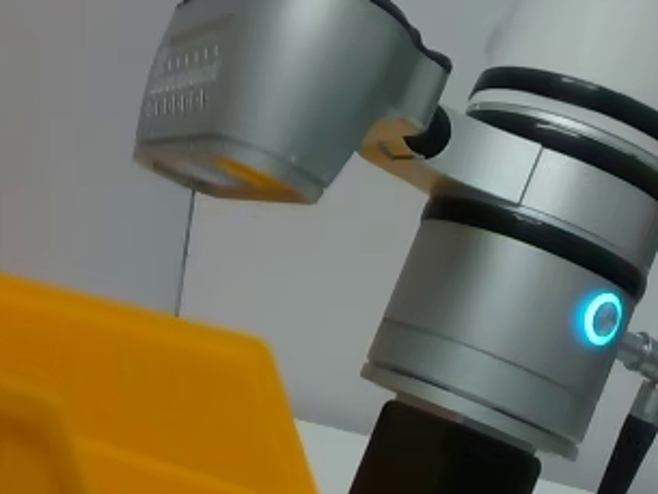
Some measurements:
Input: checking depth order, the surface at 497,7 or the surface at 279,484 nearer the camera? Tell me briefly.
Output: The surface at 279,484 is closer.
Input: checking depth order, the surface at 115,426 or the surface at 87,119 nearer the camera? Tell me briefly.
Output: The surface at 115,426 is closer.
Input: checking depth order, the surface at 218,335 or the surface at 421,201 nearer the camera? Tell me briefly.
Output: The surface at 218,335 is closer.
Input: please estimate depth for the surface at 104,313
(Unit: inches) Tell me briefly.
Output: Its depth is about 21.5 in.
